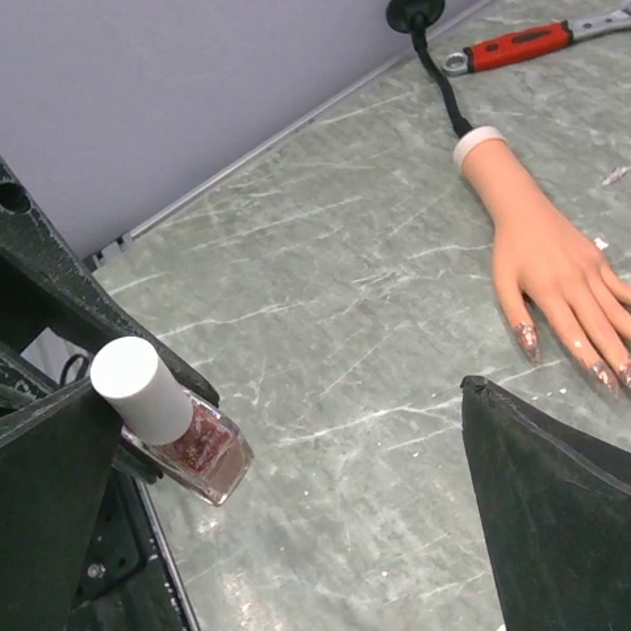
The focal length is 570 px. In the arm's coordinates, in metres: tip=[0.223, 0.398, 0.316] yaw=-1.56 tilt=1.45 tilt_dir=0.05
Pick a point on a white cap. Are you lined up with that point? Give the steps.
White cap: pixel (136, 384)
Where the gripper would land if lowered straight down: (442, 568)
Offset right in the picture ≈ -0.026 m
Offset up in the picture ≈ -0.010 m, ignoring height (the point only appears above the landing spot because of the viewpoint)
Picture right, in the arm's axes = (cos(yaw), sin(yaw)) = (cos(-1.56), sin(-1.56)) = (0.011, -1.000)
Picture up, in the arm's axes = (-sin(yaw), cos(yaw)) = (1.000, 0.011)
Move = offset right × picture right + offset up × picture up = -0.026 × (0.011, -1.000) + (-0.010) × (1.000, 0.011) = (-0.010, 0.026) m
New position = tip + move = (0.223, 0.398) + (-0.010, 0.026) = (0.213, 0.424) m
Length of the move = √((-0.010)² + 0.026²) = 0.028 m
Lined up (within 0.02 m)? 0.028 ≥ 0.02, so no
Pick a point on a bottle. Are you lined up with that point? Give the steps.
Bottle: pixel (183, 433)
Where the gripper would land if lowered straight down: (442, 568)
Offset right in the picture ≈ -0.030 m
Offset up in the picture ≈ -0.010 m, ignoring height (the point only appears above the landing spot because of the viewpoint)
Picture right, in the arm's axes = (cos(yaw), sin(yaw)) = (cos(-1.56), sin(-1.56)) = (0.011, -1.000)
Picture up, in the arm's axes = (-sin(yaw), cos(yaw)) = (1.000, 0.011)
Move = offset right × picture right + offset up × picture up = -0.030 × (0.011, -1.000) + (-0.010) × (1.000, 0.011) = (-0.010, 0.030) m
New position = tip + move = (0.223, 0.398) + (-0.010, 0.030) = (0.213, 0.428) m
Length of the move = √((-0.010)² + 0.030²) = 0.032 m
Lined up (within 0.02 m)? 0.032 ≥ 0.02, so no
